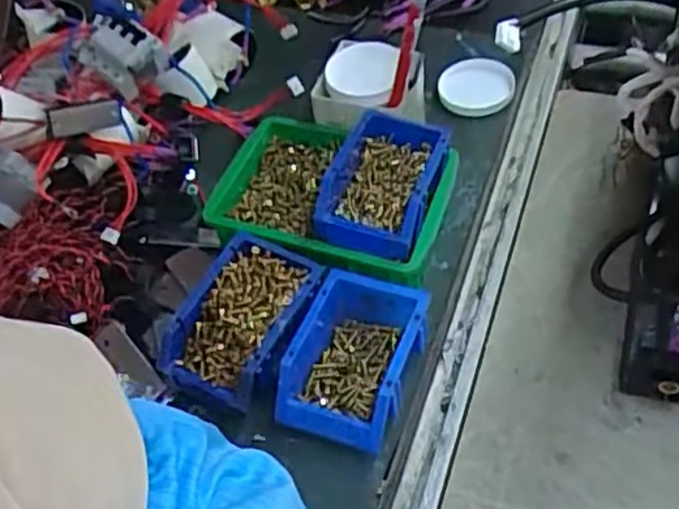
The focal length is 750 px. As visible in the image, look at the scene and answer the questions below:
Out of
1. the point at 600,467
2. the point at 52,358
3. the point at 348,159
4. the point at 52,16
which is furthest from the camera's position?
the point at 52,16

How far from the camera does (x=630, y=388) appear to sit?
69.7cm

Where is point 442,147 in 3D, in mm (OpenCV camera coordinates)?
(116, -119, 835)

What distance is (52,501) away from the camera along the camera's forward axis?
0.904ft

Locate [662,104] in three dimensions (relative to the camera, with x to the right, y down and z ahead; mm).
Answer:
(302, -140, 684)

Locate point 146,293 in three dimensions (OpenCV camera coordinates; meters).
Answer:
(-0.210, 0.043, 0.832)

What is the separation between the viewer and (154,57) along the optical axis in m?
0.91

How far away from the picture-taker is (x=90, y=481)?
285mm

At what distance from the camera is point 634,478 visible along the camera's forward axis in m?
0.67

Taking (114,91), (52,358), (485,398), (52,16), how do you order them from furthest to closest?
(52,16), (114,91), (485,398), (52,358)

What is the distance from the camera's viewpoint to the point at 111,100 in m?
0.87

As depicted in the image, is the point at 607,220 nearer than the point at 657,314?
No

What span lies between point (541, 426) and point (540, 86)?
0.55 meters

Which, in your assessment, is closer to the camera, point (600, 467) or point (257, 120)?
point (600, 467)

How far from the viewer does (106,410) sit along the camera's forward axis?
0.30 metres

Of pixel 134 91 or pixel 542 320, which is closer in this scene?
pixel 542 320

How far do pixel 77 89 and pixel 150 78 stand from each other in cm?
8.6

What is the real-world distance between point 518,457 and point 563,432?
0.171ft

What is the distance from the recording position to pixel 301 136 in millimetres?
903

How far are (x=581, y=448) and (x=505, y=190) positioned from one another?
36.8 centimetres

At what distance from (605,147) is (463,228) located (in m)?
0.24

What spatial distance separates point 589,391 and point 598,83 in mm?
533

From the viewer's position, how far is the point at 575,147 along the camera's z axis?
38.94 inches
